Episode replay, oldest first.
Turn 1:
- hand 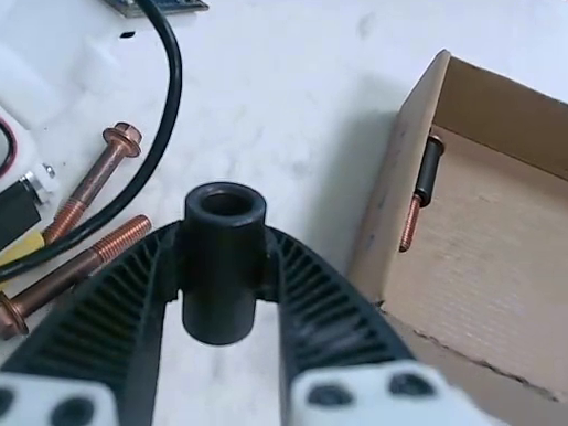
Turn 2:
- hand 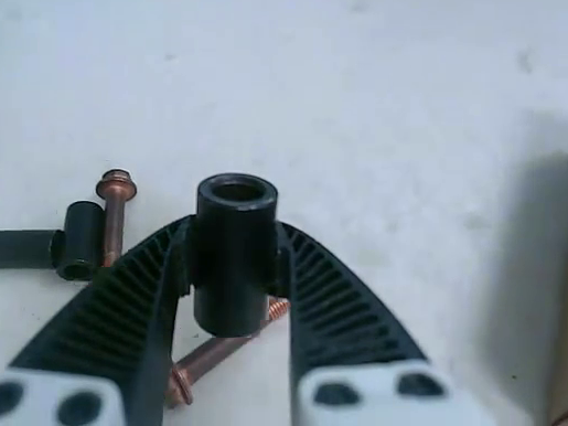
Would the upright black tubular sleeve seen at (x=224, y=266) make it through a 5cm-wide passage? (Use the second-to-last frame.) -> Yes.
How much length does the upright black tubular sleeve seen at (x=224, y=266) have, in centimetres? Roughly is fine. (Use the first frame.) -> 4cm.
